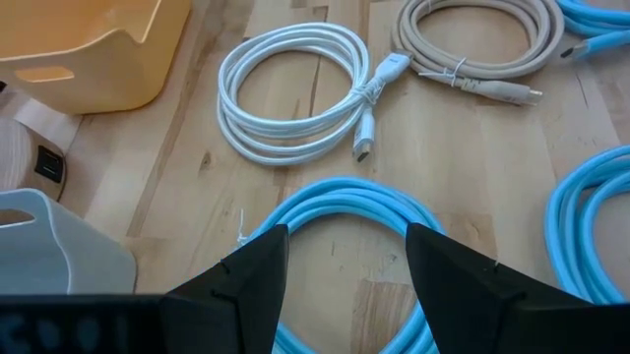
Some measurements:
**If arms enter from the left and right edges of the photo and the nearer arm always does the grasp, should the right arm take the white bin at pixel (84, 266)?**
No

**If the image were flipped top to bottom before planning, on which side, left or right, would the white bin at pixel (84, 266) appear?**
Left

